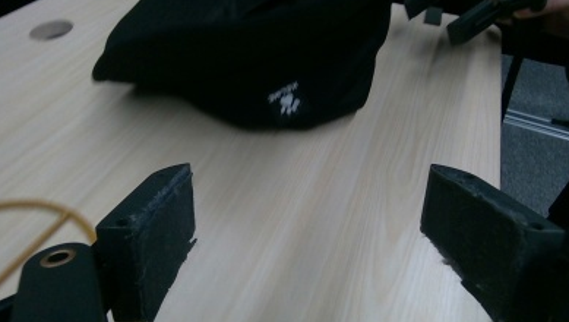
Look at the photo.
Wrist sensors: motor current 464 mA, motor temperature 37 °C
<question>The surface at <441, 180> vs the hat seen at <264, 46>: is the first one farther from the camera?</question>
<answer>no</answer>
<question>distance between the hat seen at <264, 46> and the surface at <303, 110>? Round it.</question>
<answer>6 centimeters</answer>
<question>Which object has the greater depth, the surface at <303, 110> or the surface at <87, 73>?</question>
<answer>the surface at <87, 73></answer>
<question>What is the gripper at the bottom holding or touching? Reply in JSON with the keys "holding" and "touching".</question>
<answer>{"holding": null, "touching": null}</answer>
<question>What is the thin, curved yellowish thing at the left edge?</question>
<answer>It looks like a cable or wire.</answer>
<question>Which one is more distant from the lens: the surface at <127, 239> or the surface at <405, 318>?</question>
<answer>the surface at <405, 318></answer>
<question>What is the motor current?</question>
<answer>464 mA</answer>
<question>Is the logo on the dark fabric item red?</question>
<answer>No, the logo on the dark fabric is white.</answer>
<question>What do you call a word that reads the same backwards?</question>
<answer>A word that reads the same backwards is called a palindrome.</answer>
